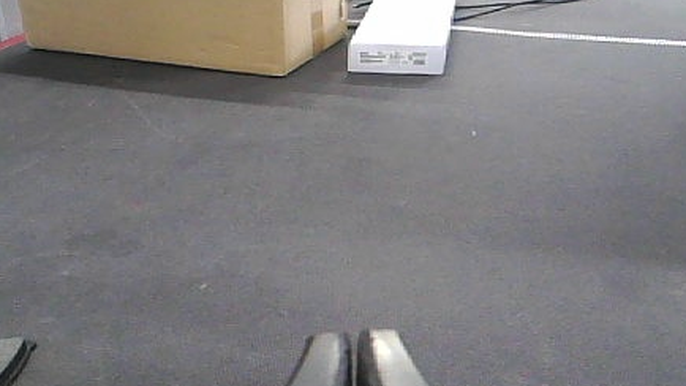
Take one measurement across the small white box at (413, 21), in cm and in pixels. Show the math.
Physical size ~ 13.7 cm
Opposite edges: (363, 20), (450, 23)
Size in pixels = sqrt((450 - 363)**2 + (23 - 20)**2) = 87 px
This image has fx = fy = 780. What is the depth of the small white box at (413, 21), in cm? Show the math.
Distance from the camera = focal length * physical size / size in pixels = 780 * 13.7 / 87 = 122.8 cm
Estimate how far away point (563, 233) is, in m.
0.702
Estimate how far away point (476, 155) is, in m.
0.862
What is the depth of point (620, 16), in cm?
143.5
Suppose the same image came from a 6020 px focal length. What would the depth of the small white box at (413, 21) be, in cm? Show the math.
Distance from the camera = focal length * physical size / size in pixels = 6020 * 13.7 / 87 = 948.0 cm
